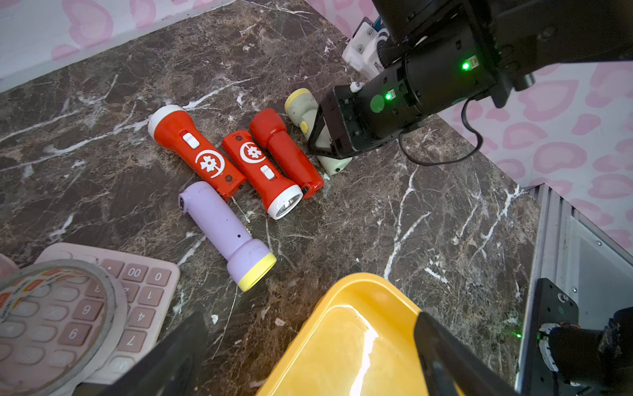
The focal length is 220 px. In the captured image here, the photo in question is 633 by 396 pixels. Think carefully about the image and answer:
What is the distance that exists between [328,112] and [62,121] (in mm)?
311

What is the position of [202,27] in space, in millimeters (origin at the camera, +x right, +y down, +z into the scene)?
(-181, -265, 371)

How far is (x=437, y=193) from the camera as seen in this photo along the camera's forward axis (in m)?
0.38

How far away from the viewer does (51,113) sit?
259 mm

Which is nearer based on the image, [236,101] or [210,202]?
[210,202]

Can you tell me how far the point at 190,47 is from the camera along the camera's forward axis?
349mm

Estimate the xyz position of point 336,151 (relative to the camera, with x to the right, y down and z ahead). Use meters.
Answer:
(0.028, -0.046, 0.243)

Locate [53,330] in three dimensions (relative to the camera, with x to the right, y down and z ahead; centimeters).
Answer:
(-20.8, 10.2, 17.9)

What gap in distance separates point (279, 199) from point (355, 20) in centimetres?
46.8

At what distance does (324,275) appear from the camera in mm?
276

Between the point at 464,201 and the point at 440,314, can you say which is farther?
the point at 464,201

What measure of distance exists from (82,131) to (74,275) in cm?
16.3

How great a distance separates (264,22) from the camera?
1.371 ft

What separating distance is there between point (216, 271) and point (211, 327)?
5.1 cm

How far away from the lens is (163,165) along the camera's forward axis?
0.27 meters

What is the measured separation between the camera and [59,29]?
0.29 metres

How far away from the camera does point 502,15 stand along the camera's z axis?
130mm

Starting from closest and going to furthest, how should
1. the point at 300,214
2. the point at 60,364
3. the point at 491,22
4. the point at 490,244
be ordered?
the point at 491,22 < the point at 60,364 < the point at 300,214 < the point at 490,244

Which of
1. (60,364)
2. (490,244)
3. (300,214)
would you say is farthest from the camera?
(490,244)

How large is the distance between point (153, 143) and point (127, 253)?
0.13 meters

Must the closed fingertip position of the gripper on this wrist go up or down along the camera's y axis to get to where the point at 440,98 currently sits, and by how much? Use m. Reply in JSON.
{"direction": "up", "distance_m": 0.125}

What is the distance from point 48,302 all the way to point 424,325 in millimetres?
287

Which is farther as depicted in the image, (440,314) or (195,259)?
(440,314)

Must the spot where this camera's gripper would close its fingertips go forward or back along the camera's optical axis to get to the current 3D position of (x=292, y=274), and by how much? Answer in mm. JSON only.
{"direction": "forward", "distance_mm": 171}

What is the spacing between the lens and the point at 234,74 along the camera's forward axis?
353 mm

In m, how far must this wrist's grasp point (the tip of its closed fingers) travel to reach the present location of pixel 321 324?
0.18

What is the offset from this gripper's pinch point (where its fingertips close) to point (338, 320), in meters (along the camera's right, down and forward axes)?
(0.032, 0.084, 0.163)
